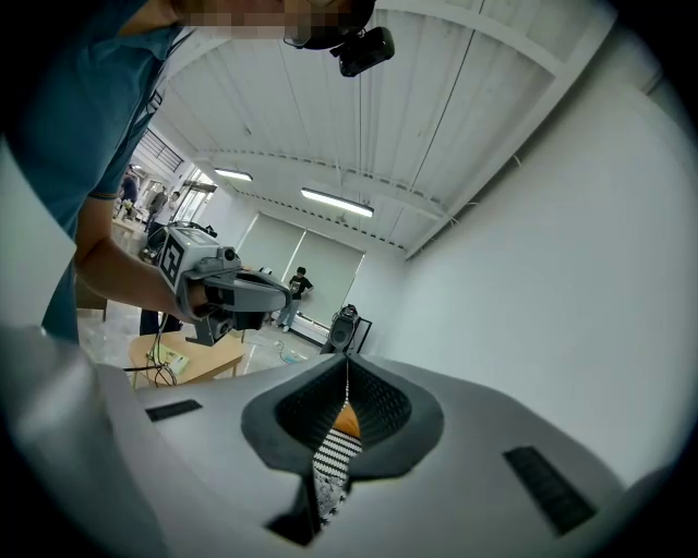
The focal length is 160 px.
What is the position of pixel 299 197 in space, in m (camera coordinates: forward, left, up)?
(3.221, 1.083, 1.693)

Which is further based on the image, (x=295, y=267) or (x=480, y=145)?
(x=295, y=267)

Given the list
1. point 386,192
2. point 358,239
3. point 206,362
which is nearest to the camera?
point 206,362

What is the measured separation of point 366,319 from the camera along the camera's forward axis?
135.90 inches

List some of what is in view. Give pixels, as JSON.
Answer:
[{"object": "striped sofa", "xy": [331, 463]}]

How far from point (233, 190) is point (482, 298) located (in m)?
5.878

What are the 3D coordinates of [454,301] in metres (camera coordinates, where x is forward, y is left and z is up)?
(1.275, -0.892, -0.206)

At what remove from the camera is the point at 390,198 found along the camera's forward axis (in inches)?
74.29

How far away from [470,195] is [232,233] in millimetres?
5216

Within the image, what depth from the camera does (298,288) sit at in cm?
351.1

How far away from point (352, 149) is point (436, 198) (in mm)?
1148

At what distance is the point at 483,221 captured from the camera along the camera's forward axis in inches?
45.21

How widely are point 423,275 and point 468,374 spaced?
1.789 metres

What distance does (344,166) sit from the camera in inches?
74.31

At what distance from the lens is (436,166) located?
134.4 centimetres

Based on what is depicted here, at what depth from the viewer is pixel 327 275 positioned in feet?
12.465

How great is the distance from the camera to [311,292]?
3766 mm

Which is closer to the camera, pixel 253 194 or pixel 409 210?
pixel 409 210
